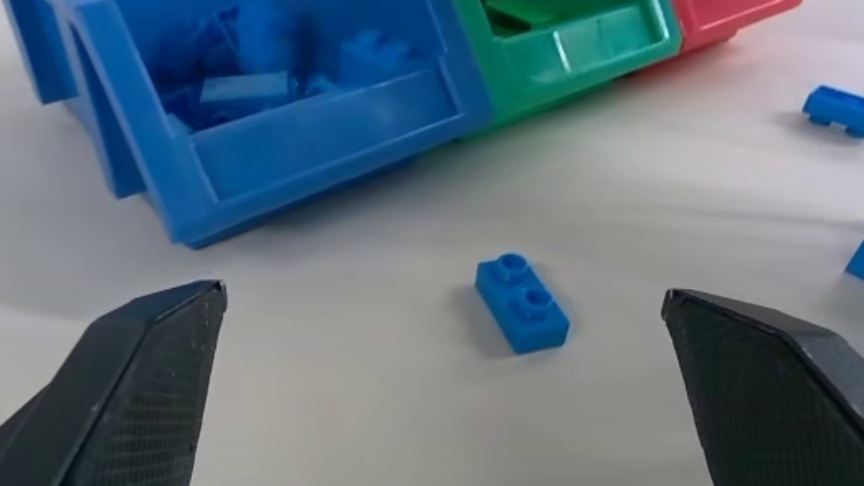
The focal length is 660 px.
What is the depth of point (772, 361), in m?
0.075
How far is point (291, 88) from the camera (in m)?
0.262
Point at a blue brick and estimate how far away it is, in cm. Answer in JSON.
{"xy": [531, 321], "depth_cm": 18.6}
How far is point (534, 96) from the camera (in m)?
0.254
